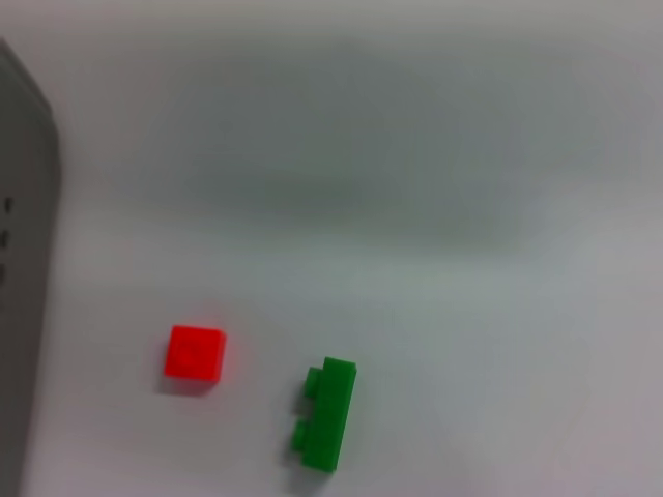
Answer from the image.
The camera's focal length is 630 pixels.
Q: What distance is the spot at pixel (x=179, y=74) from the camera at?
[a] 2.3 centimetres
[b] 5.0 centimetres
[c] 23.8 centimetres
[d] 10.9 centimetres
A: [c]
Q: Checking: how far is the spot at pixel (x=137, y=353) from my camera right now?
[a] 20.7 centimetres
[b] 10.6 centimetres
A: [a]
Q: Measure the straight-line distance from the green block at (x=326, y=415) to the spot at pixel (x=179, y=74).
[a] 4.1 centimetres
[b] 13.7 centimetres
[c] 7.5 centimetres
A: [b]
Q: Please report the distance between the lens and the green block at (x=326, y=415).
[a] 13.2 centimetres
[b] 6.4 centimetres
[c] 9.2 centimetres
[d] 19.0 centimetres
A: [d]
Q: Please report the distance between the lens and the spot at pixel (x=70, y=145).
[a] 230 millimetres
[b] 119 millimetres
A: [a]
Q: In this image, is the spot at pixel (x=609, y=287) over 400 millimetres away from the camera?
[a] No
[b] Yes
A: [a]
